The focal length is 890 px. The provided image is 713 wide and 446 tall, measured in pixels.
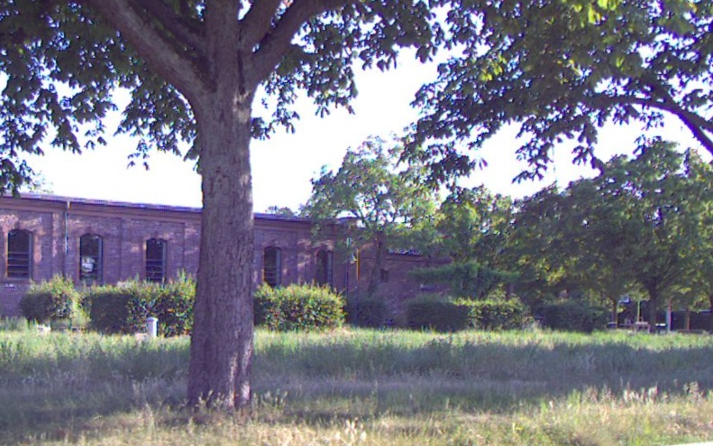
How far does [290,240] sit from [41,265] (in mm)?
17311

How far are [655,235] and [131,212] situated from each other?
106ft

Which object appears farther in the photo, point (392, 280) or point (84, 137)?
point (392, 280)

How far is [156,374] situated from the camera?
12980 mm

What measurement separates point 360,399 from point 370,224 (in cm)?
4673

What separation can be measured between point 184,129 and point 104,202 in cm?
4073

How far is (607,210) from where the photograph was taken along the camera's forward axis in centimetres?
5913

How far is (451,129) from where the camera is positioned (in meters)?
16.1

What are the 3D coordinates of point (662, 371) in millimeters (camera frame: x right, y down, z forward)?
(5427, 2648, 17525)

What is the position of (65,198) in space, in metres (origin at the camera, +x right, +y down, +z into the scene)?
(-15.84, -1.45, 47.06)

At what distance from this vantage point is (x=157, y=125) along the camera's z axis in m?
13.4

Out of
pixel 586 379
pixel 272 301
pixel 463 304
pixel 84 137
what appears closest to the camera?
pixel 84 137

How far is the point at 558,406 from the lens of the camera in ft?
38.8

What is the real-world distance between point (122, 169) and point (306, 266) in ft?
149

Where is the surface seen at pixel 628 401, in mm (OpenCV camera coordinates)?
(3314, 2168, 11933)

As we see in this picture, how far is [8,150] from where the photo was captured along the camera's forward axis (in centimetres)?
1132

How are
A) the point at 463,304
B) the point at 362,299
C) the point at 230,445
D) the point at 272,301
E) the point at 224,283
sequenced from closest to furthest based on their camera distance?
the point at 230,445 → the point at 224,283 → the point at 272,301 → the point at 463,304 → the point at 362,299

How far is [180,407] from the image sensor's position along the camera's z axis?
29.4ft

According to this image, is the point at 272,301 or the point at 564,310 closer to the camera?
the point at 272,301

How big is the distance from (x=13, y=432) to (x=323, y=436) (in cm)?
296

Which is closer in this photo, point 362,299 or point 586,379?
point 586,379

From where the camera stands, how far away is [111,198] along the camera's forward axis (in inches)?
1947

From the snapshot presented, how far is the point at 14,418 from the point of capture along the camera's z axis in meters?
8.04
